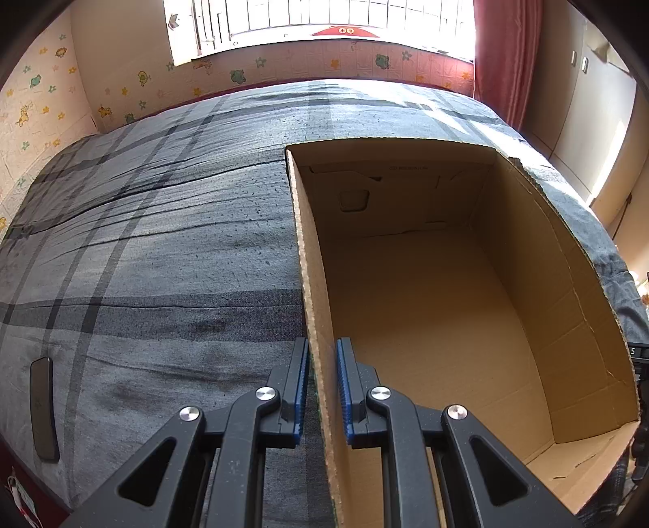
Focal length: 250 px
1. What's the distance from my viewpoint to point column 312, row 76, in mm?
Around 902 millimetres.
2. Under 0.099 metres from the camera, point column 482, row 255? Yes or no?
No.
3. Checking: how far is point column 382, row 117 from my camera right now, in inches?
Around 19.1 inches.
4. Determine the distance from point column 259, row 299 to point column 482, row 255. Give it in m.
Around 0.251 metres.
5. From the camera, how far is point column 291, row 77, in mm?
Around 901 millimetres.
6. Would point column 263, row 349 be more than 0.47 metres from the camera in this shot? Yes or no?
No.
